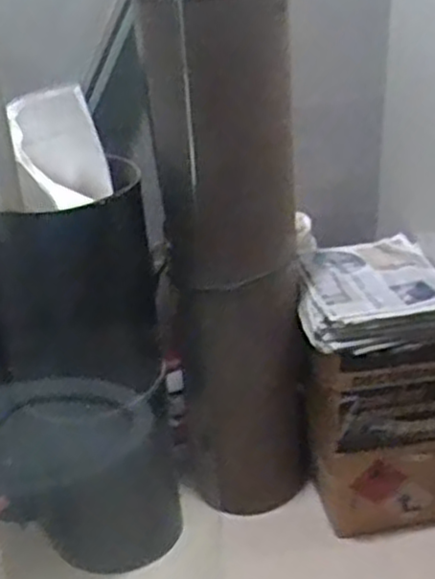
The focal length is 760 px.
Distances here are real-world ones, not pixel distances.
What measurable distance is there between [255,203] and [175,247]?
0.200 meters

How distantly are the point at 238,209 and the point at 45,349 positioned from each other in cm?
62.4

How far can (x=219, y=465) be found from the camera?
196.0cm

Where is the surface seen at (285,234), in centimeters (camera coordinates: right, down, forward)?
(15.9, -12.8, 180.5)

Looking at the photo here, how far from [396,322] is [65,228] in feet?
2.471

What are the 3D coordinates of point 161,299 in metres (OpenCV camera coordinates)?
(-0.133, 0.023, 1.790)

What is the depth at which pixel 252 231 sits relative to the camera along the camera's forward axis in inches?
67.06

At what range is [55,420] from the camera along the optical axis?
1.689m

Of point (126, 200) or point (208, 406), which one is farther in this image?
point (208, 406)

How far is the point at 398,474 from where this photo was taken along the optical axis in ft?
6.040

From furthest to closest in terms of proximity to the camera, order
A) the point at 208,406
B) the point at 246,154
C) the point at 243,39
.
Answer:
the point at 208,406
the point at 246,154
the point at 243,39

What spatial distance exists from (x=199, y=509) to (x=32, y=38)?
4.315 feet

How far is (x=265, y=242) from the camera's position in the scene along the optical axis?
67.57 inches

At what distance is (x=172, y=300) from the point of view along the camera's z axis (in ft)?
5.834

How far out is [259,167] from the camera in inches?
64.81

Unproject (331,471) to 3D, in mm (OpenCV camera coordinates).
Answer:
(278, 442, 1839)

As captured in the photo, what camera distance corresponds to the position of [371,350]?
5.506 feet

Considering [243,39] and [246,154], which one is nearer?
[243,39]

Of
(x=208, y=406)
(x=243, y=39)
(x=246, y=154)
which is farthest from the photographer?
(x=208, y=406)

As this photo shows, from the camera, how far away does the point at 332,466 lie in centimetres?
183.8

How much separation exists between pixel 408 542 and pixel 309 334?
59.7cm

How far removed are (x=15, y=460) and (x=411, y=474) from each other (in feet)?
3.140
